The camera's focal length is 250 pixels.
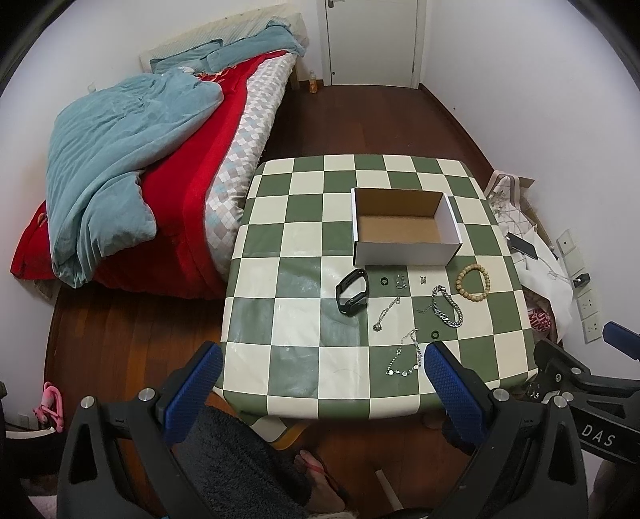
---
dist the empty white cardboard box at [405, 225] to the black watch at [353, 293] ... 7 inches
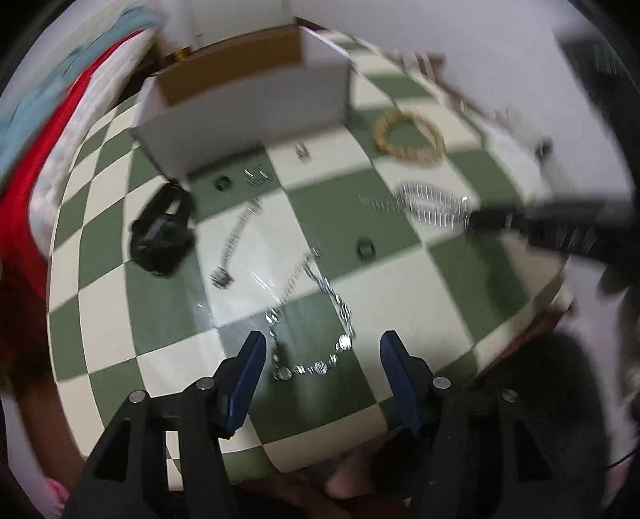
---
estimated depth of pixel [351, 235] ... 6 inches
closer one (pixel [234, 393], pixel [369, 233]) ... Pixel [234, 393]
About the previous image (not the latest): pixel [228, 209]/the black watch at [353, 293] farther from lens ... Pixel [228, 209]
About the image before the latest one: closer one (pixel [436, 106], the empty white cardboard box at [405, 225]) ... The empty white cardboard box at [405, 225]
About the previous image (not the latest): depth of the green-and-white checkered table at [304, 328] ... 15 inches
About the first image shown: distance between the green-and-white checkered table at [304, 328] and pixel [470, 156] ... 61 inches
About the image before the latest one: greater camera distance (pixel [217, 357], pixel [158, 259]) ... Pixel [158, 259]
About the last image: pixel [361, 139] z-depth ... 8 inches
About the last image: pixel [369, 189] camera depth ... 7 inches
